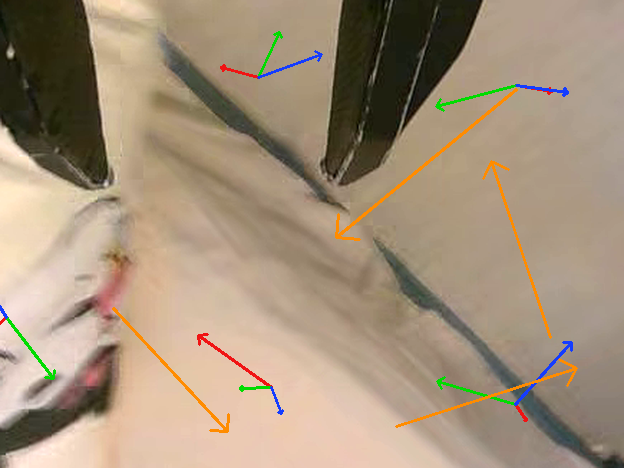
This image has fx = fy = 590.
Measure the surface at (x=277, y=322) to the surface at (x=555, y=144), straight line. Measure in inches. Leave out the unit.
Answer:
26
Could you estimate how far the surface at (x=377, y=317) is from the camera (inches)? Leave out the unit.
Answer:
22
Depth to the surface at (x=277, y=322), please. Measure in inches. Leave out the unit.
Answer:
16
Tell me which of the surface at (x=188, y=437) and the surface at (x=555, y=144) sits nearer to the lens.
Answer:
surface at (x=188, y=437)
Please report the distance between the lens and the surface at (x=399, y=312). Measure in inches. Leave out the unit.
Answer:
24
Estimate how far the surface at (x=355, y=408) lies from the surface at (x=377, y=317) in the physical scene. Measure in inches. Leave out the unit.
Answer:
4
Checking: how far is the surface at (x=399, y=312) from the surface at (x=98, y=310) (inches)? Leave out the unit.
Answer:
16
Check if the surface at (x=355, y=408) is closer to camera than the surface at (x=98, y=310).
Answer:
No
